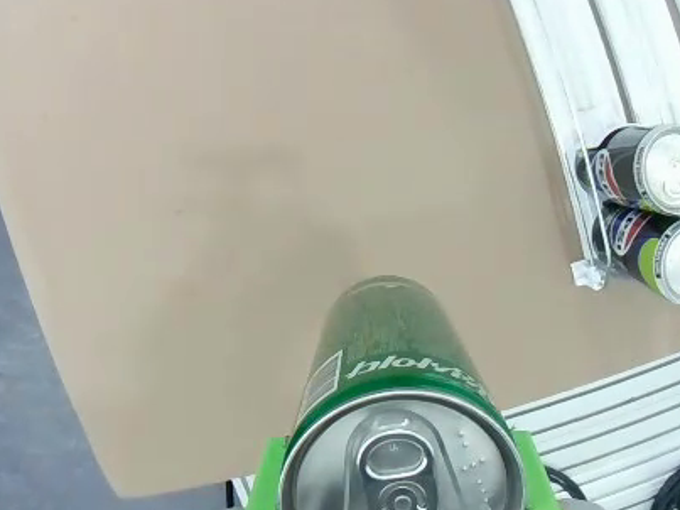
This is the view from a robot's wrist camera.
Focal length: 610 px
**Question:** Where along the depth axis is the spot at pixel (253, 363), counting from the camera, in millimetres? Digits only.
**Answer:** 524

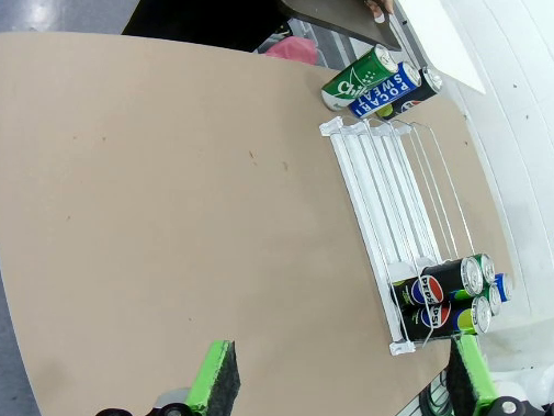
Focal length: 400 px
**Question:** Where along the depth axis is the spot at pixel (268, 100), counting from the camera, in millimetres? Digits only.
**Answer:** 562

